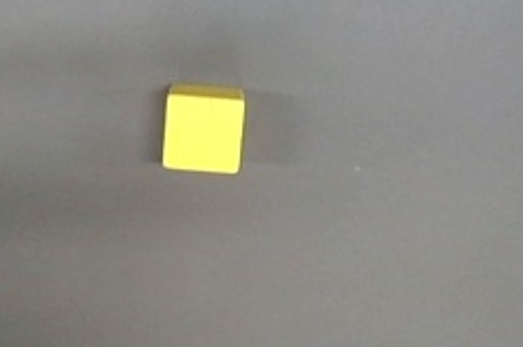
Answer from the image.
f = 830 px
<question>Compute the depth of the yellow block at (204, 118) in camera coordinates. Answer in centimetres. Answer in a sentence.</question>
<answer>The distance from the camera to the yellow block at (204, 118) comes out to 53.4 centimetres.</answer>
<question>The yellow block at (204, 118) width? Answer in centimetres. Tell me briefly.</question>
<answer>The yellow block at (204, 118) measures 5.0 centimetres across.</answer>
